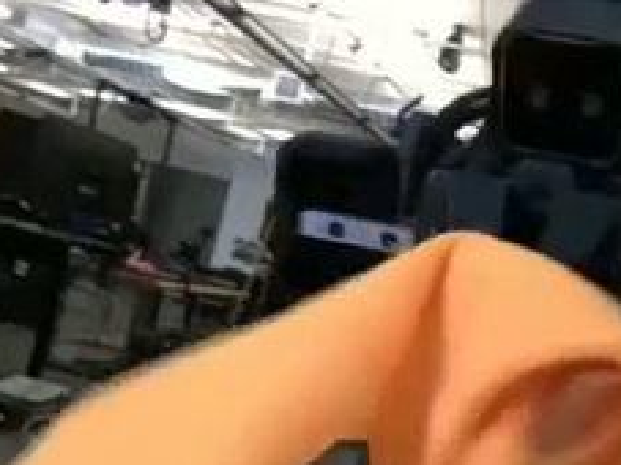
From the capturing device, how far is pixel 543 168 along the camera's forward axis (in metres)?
0.290

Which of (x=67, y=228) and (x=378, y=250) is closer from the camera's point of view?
(x=378, y=250)

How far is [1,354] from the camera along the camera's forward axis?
508.5cm

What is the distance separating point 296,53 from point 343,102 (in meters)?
0.410

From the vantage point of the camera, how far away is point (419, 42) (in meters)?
5.560

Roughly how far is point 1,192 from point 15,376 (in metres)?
0.976

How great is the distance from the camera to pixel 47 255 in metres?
4.718

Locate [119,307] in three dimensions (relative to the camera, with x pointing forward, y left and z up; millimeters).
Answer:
(5319, 1072, -443)

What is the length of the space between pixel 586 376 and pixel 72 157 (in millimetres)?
4620

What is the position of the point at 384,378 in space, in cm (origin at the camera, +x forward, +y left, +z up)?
(16.7, -1.4, -2.8)

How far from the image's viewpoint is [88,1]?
5.779 metres

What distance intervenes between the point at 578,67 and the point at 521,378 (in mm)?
152

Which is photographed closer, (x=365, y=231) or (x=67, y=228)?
(x=365, y=231)

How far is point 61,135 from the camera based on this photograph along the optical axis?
14.951 feet

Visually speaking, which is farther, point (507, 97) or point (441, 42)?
point (441, 42)

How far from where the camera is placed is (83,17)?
581.9 centimetres

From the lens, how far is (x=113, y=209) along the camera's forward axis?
15.706ft

